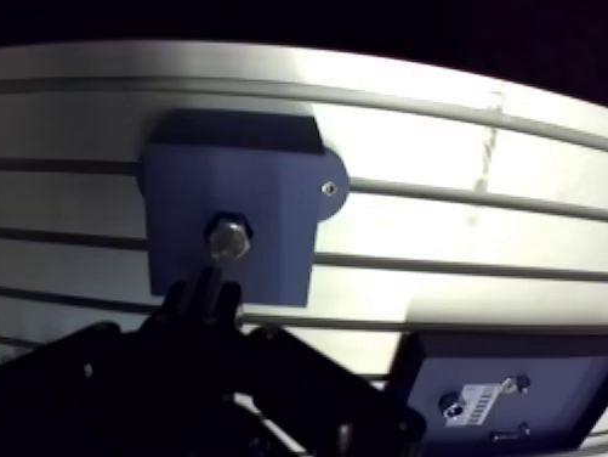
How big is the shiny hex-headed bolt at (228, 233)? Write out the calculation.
Physical size ≈ 1.9 cm
Opposite edges: (228, 214), (228, 260)
Apparent size = 260 - 214 = 46 px
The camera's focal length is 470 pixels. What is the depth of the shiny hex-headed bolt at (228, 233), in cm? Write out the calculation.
Distance = focal length · physical size / apparent size = 470 · 1.9 / 46 = 19.4 cm
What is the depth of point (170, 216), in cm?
19.5
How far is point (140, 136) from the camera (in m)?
0.247
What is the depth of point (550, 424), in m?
0.371
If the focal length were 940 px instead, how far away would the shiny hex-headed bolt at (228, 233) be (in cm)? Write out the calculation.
Distance = focal length · physical size / apparent size = 940 · 1.9 / 46 = 38.8 cm
